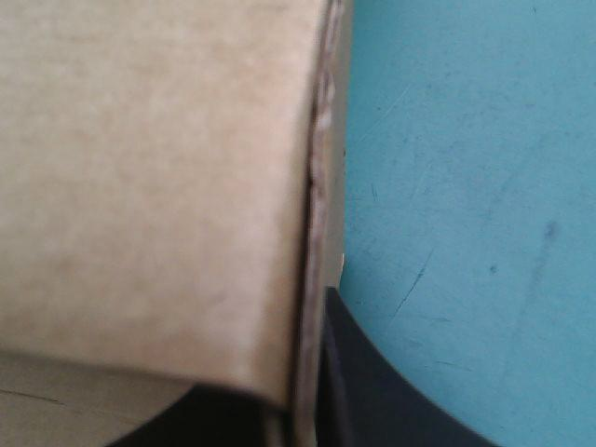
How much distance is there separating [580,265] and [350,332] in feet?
0.623

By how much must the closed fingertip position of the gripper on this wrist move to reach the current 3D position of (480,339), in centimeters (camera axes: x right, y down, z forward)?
(9.0, 3.6, 10.8)

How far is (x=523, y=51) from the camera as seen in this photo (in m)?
0.276

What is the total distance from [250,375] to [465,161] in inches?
8.54

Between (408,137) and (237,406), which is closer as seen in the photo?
(237,406)

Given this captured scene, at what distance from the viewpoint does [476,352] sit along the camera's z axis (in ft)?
0.752

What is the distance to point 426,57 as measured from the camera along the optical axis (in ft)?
0.943

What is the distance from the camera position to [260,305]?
0.096m

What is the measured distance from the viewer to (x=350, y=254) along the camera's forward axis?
0.257 meters

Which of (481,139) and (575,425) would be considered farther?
(481,139)

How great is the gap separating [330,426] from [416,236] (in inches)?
7.50

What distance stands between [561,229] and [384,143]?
4.08 inches

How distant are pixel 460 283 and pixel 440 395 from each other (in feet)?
0.184

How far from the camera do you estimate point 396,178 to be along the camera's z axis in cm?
26.7

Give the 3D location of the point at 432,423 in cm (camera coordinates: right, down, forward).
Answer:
(1.9, 3.1, 6.6)

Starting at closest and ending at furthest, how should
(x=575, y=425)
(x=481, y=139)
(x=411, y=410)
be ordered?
(x=411, y=410), (x=575, y=425), (x=481, y=139)

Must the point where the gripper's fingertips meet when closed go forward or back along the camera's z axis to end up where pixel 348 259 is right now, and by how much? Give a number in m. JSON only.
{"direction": "forward", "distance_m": 0.134}

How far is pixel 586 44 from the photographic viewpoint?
270 mm

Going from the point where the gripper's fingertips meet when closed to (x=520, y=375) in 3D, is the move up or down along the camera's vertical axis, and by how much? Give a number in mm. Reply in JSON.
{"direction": "down", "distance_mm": 51}

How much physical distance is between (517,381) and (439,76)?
0.570 feet

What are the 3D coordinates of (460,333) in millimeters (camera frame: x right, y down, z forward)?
(82, 67, 233)

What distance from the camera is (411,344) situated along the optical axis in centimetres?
23.6

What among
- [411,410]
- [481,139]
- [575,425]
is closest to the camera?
[411,410]

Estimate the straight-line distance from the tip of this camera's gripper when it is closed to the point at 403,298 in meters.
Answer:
0.135

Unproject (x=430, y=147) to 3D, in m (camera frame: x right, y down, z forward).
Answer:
(0.078, -0.032, 0.268)

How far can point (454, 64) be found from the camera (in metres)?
0.282

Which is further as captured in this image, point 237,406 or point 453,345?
point 453,345
